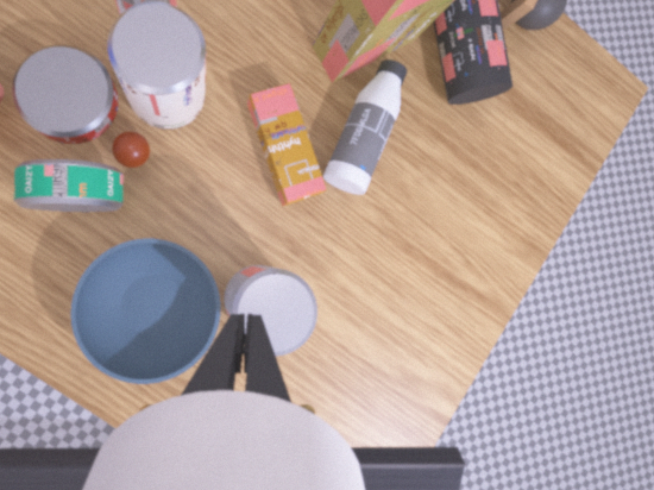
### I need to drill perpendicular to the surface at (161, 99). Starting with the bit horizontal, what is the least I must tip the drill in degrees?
1

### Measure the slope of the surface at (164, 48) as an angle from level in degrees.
0

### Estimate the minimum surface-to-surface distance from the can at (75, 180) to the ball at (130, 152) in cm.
1.0

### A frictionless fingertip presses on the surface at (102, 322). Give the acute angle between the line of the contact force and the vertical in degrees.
40

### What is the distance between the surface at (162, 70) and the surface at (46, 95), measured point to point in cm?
12.9

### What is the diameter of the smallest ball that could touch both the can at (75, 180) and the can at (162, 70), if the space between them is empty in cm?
5.6

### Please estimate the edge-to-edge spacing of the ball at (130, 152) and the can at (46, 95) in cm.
1.5

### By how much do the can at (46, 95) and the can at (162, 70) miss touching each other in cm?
0.9

